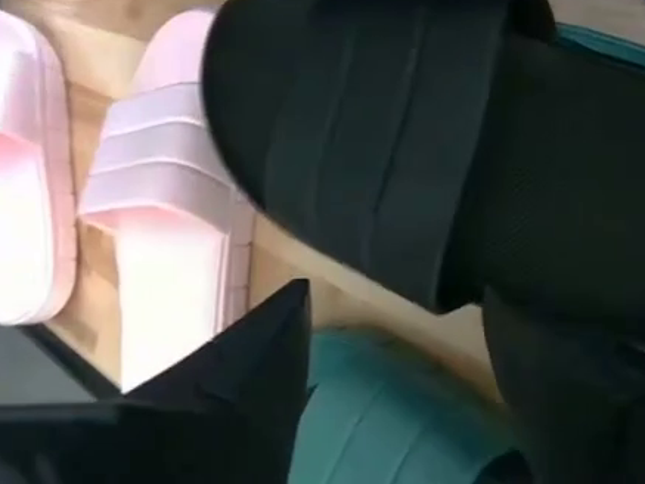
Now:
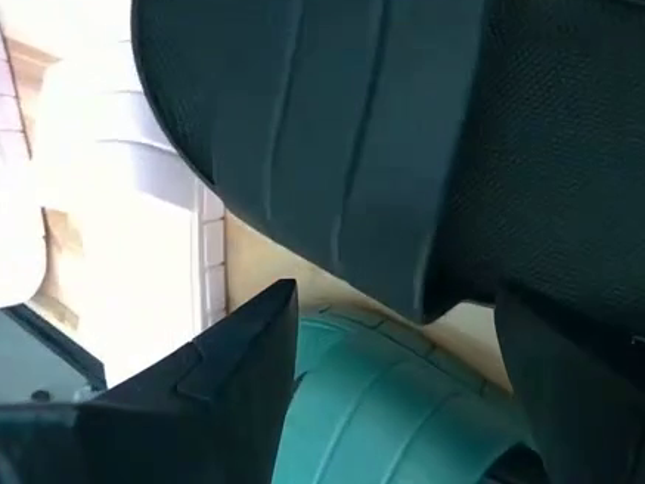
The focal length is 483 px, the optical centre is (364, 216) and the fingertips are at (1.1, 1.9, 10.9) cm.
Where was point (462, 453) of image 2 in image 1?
[458, 456]
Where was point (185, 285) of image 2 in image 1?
[207, 301]
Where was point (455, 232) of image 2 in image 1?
[464, 242]
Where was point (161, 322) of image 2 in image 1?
[182, 336]
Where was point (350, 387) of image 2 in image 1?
[357, 398]
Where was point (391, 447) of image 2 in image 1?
[394, 452]
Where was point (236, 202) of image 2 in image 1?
[281, 211]
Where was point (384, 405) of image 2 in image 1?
[388, 414]
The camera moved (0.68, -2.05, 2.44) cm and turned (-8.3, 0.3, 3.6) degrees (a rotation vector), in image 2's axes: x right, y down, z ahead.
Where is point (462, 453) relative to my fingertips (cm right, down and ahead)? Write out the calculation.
Match in image 1: (458, 456)
Lens distortion: small
Corrected for the turn = (458, 456) rotated by (8.3, -0.3, -3.6) degrees = (462, 368)
Parallax in y = 368 - 453 = -85 px
Pixels from centre = 368 - 216 = 152 px
Depth = (focal length · move down - pixels from centre · move ahead) / parallax = (483 · (-2.05) - 152 · 2.44) / (-85) = (-990.15 - 370.88) / (-85) = -1361.03 / (-85) = 16.0 cm
Right of the camera = (x - centre x) · depth / focal length = (462 - 364) · 16.0 / 483 = 3.2 cm
Down from the camera = (y - centre y) · depth / focal length = (453 - 216) · 16.0 / 483 = 7.9 cm
Offset = (right, down, depth) - fingertips = (3.2, 7.9, 16.0) - (1.1, 1.9, 10.9) = (2.1, 6.0, 5.1) cm
Would the fingertips close on that exact spot? no
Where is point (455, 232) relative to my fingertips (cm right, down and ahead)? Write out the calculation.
Match in image 1: (464, 242)
Lens distortion: small
Corrected for the turn = (464, 242) rotated by (8.3, -0.3, -3.6) degrees = (461, 166)
Parallax in y = 166 - 232 = -66 px
Pixels from centre = 166 - 216 = -50 px
Depth = (focal length · move down - pixels from centre · move ahead) / parallax = (483 · (-2.05) - (-50) · 2.44) / (-66) = (-990.15 - (-122)) / (-66) = -868.15 / (-66) = 13.2 cm
Right of the camera = (x - centre x) · depth / focal length = (455 - 364) · 13.2 / 483 = 2.5 cm
Down from the camera = (y - centre y) · depth / focal length = (232 - 216) · 13.2 / 483 = 0.4 cm
Offset = (right, down, depth) - fingertips = (2.5, 0.4, 13.2) - (1.1, 1.9, 10.9) = (1.4, -1.5, 2.3) cm
Would the fingertips close on that exact spot? no
